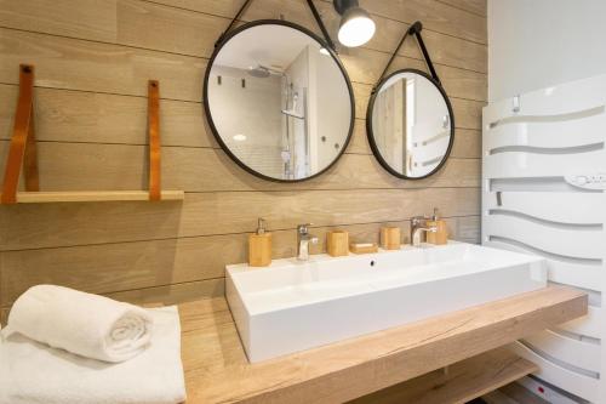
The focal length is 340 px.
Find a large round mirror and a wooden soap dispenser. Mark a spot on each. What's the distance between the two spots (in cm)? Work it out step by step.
Large round mirror: pixel (279, 101), depth: about 115.7 cm
Wooden soap dispenser: pixel (259, 246), depth: about 109.7 cm
Offset in the image plane: about 49.4 cm
Depth offset = 115.7 - 109.7 = 6.0 cm
Straight-line distance = sqrt(offset in the image plane^2 + depth offset^2) = sqrt(49.4^2 + 6.0^2) = 49.8 cm
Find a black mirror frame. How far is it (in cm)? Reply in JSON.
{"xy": [209, 107], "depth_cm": 106.9}
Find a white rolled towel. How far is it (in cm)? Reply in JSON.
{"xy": [81, 323], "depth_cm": 69.4}
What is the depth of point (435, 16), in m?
1.44
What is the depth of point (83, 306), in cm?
71.6
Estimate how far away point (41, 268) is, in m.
0.95
